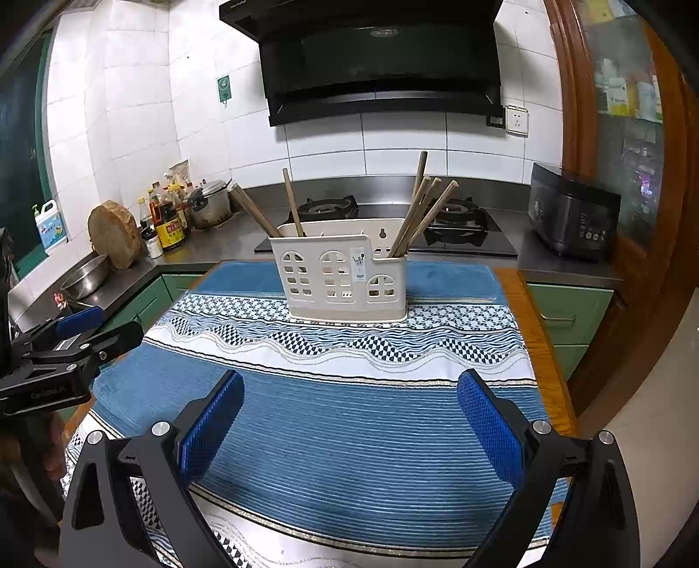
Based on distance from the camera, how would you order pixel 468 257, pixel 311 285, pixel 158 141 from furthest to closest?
pixel 158 141
pixel 468 257
pixel 311 285

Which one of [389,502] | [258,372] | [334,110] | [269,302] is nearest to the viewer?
[389,502]

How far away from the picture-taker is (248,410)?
0.293 meters

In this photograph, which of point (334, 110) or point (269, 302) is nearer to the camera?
point (269, 302)

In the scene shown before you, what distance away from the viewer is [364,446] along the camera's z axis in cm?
24.7

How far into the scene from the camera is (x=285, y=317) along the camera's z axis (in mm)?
444

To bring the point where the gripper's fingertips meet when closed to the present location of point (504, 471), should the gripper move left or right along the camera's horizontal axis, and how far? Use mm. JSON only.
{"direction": "right", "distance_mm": 46}

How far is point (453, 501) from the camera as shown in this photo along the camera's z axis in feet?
0.594

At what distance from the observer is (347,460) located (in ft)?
0.771

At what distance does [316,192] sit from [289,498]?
1.080 metres

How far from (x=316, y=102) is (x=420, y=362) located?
0.994m

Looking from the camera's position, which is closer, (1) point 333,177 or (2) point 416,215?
(2) point 416,215

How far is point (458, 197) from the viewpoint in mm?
949

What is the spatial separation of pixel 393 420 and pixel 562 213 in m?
0.672

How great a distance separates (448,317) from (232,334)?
34.7cm

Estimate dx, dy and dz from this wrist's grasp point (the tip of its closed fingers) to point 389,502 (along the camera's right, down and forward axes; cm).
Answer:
(3.7, 15.2, 6.3)

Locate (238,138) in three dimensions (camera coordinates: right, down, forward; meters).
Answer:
(-0.503, -0.728, 1.005)

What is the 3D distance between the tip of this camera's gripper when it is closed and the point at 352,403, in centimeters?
18.5

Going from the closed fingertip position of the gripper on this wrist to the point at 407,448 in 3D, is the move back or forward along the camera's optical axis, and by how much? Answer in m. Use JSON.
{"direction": "forward", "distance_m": 0.108}

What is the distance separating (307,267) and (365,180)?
765 mm

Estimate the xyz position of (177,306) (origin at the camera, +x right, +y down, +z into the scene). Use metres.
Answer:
(-0.378, 0.019, 0.510)

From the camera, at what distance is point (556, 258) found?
0.577 meters

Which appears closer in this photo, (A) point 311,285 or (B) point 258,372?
(B) point 258,372

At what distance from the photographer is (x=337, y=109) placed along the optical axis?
82.0 centimetres

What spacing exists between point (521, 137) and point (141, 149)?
1.653 meters

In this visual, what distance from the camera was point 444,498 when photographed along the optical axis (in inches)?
7.32

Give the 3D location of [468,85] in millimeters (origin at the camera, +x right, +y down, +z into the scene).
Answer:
(426, -752, 660)
